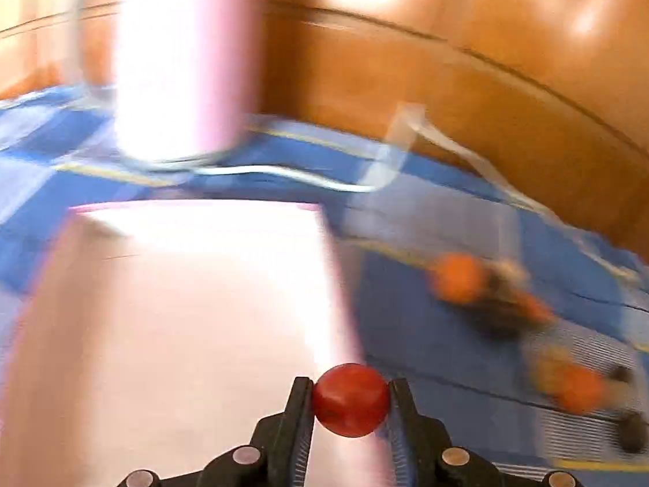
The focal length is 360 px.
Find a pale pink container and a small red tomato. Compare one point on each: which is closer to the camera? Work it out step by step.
Pale pink container: at (165, 352), depth ≈ 18.4 cm
Small red tomato: at (352, 399), depth ≈ 10.8 cm
Depths: 10.8 < 18.4
Closer: small red tomato
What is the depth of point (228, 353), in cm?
19.4
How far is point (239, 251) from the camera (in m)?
0.248
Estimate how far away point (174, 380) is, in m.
0.175
